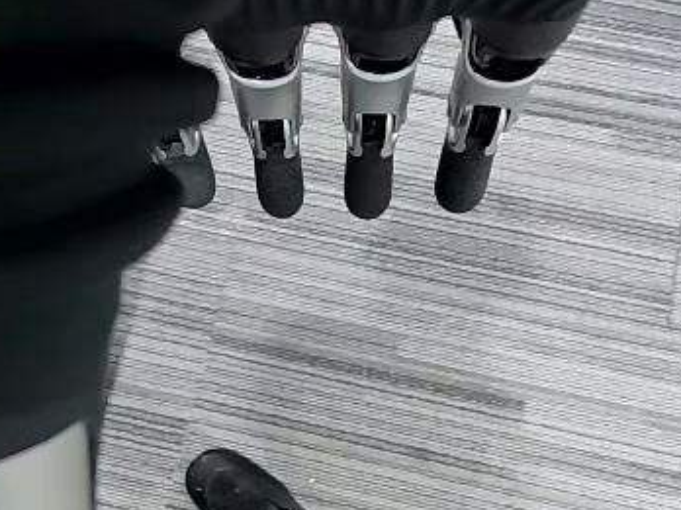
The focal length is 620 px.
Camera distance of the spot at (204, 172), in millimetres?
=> It's roughly 198 millimetres from the lens.
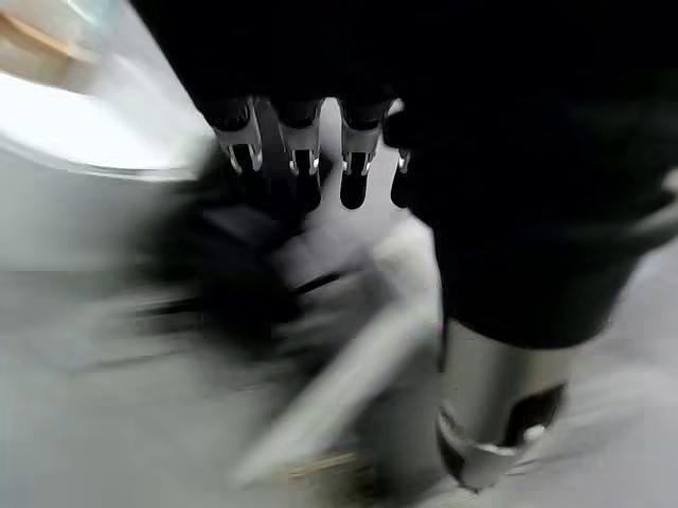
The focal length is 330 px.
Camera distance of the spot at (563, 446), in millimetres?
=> It's roughly 670 millimetres from the lens.
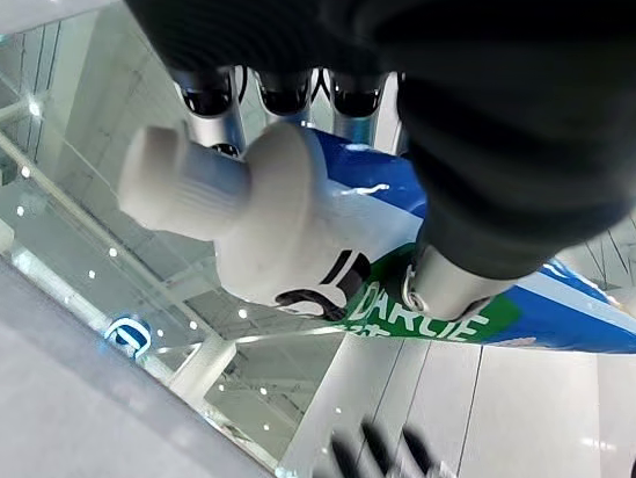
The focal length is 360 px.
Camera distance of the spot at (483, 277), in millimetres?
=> It's roughly 86 millimetres from the lens.
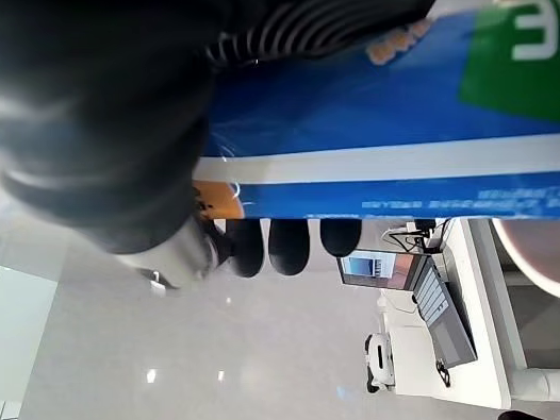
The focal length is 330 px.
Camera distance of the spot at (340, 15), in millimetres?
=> It's roughly 76 millimetres from the lens.
